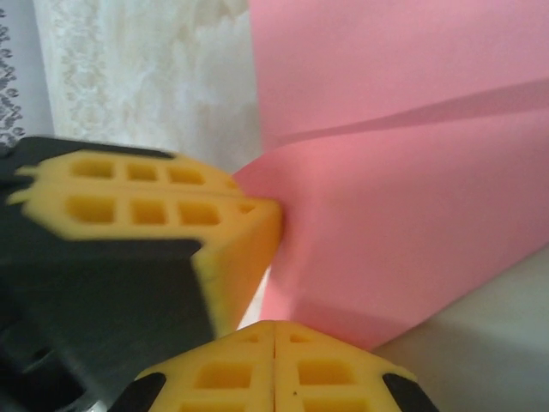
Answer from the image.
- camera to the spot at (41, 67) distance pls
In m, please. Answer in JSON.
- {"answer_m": 0.51}
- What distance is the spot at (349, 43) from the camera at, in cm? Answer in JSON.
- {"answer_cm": 8}
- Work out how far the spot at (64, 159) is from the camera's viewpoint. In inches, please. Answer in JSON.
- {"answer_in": 3}
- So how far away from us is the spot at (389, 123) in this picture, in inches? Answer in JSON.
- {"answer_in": 3}
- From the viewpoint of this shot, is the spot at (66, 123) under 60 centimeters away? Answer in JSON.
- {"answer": true}
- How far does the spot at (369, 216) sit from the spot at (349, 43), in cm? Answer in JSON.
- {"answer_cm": 4}
